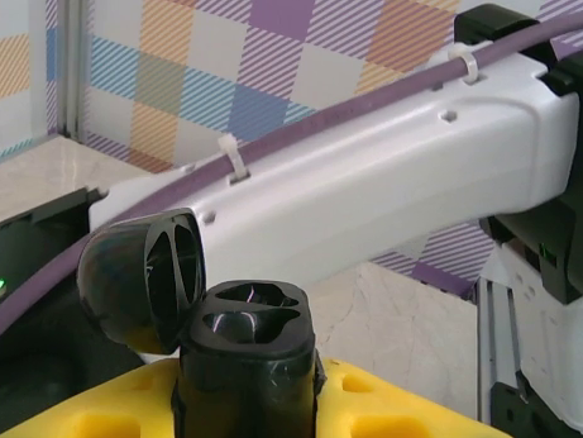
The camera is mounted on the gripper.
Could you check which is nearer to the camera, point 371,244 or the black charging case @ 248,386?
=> The black charging case @ 248,386.
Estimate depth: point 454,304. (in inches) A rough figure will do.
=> 28 inches.
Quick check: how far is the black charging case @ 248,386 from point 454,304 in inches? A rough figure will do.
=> 27 inches.
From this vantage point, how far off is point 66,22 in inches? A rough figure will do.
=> 30 inches.
